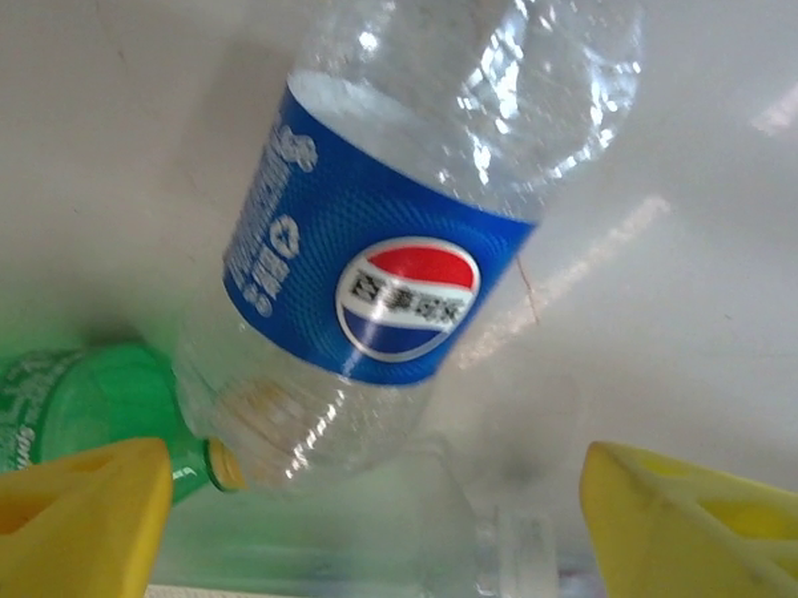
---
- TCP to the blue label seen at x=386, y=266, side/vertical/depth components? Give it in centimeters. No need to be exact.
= right: 0, up: 3, forward: 1
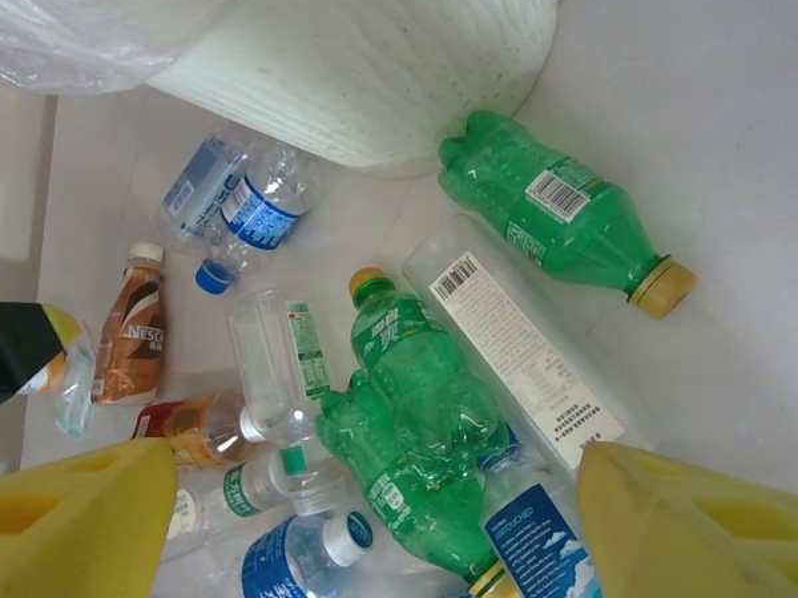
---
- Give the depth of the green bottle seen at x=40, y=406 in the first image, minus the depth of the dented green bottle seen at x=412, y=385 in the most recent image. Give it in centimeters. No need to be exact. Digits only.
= -14
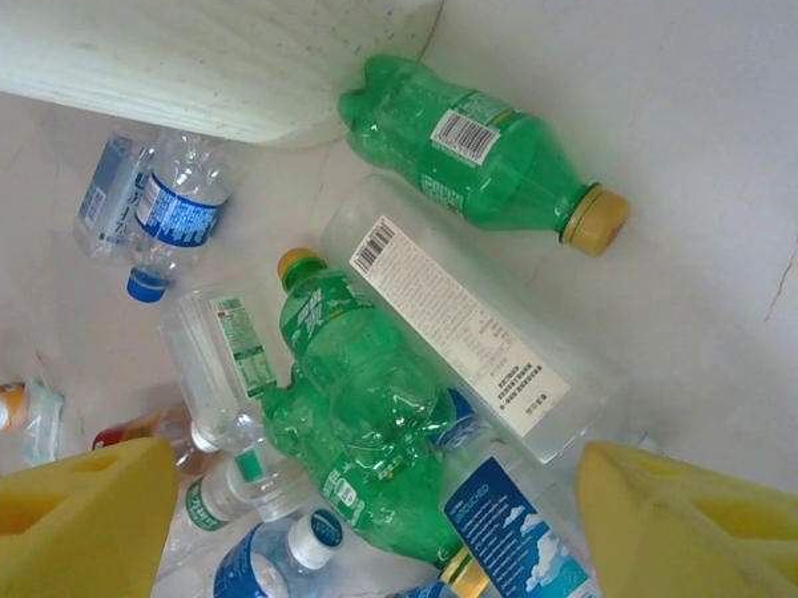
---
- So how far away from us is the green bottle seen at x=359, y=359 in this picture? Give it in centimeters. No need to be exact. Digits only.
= 26
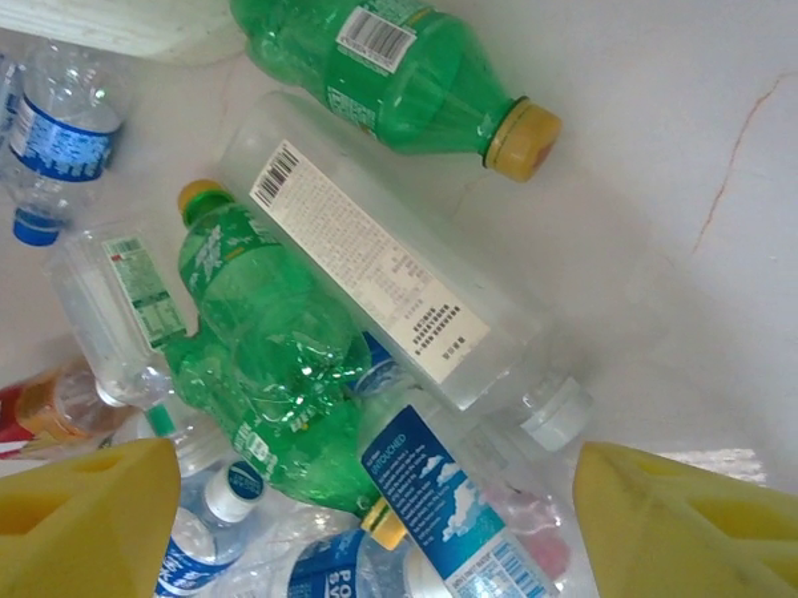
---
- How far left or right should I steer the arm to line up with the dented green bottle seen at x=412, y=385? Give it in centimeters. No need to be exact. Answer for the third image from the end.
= right: 2
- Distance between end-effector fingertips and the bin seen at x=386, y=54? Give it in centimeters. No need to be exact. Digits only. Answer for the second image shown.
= 21
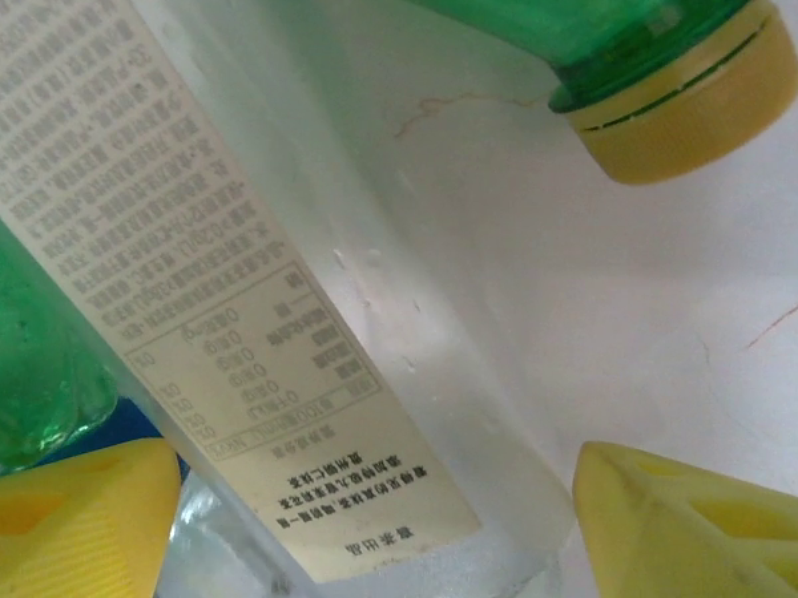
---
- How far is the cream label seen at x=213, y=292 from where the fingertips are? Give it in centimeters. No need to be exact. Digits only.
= 5
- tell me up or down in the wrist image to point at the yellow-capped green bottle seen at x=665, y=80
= up
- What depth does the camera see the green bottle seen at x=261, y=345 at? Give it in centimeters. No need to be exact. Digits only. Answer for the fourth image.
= 22
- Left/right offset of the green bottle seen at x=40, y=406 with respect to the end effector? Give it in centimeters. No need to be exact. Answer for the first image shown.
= left: 10
